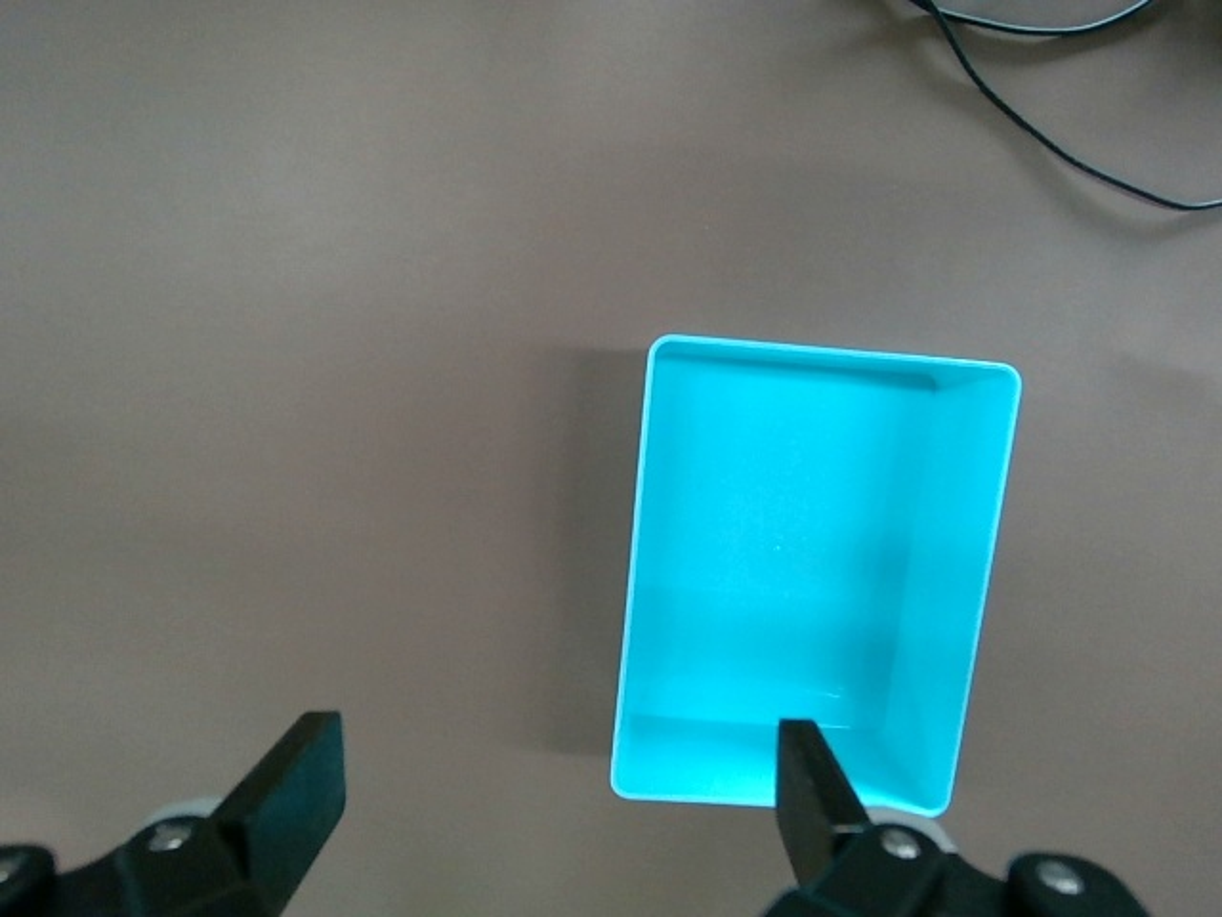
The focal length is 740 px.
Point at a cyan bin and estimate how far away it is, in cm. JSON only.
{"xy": [955, 575], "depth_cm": 53.5}
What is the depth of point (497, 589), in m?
0.593
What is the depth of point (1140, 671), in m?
0.613
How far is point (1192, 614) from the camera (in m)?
0.606
